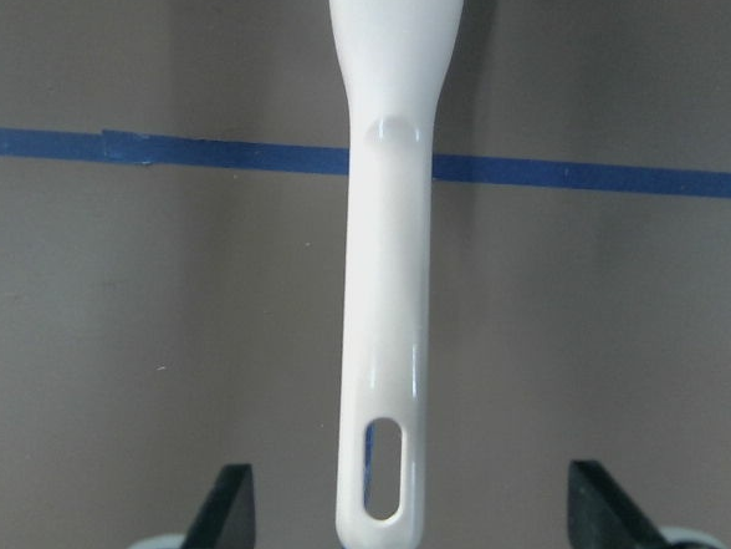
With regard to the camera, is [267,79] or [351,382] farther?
[267,79]

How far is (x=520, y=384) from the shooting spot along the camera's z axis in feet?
0.81

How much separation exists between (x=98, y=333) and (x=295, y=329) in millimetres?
79

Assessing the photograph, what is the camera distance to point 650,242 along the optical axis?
230mm

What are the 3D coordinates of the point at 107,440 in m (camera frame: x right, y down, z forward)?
(-0.110, 0.070, 0.246)

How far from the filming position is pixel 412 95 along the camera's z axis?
15.5cm

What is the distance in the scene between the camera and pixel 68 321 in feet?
0.76

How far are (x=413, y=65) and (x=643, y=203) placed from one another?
0.12m

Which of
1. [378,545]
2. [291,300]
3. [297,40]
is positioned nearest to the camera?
[378,545]

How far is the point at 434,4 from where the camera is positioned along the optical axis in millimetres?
149

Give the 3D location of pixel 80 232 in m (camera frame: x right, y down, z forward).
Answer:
(-0.109, -0.016, 0.219)

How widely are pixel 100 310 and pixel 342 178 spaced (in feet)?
0.36

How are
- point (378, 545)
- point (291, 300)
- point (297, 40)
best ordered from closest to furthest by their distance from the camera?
point (378, 545) < point (297, 40) < point (291, 300)

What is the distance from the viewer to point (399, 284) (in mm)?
154

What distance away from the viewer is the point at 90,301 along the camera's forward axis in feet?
0.75

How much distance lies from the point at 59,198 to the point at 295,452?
140mm

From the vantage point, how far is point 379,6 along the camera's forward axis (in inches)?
5.85

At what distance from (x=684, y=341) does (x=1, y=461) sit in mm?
296

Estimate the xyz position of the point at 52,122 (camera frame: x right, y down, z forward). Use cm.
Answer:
(-11.3, -5.5, 20.8)

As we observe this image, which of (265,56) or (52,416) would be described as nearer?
(265,56)

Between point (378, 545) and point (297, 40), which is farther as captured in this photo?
point (297, 40)

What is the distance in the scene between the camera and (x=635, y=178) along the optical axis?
0.22 metres

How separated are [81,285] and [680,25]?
24.5 cm
